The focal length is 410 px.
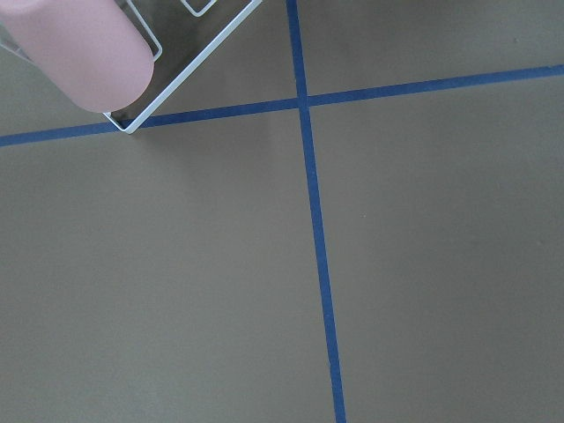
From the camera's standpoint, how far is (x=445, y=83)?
386 millimetres

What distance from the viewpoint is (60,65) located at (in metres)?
0.278

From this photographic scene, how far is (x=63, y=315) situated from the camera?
1.306 ft

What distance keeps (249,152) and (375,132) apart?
0.121 metres

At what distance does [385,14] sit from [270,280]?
275 millimetres

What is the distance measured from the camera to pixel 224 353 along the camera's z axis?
1.294 ft

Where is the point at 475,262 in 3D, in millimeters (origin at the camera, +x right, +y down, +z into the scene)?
(182, 46, 387)

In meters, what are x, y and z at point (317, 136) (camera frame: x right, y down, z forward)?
(0.033, -0.074, 0.390)

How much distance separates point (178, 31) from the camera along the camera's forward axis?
39.0cm

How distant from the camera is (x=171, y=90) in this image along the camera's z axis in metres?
0.391

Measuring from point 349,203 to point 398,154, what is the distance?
6.5 cm

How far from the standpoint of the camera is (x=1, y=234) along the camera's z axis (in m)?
0.399

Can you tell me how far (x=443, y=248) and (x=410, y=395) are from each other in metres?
0.143

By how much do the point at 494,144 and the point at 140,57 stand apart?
0.322m

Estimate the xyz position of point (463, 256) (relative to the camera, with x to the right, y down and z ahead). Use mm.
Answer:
(171, 41, 387)

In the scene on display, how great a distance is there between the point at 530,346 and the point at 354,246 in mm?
192

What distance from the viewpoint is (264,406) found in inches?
15.51

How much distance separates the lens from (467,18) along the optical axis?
1.261 feet
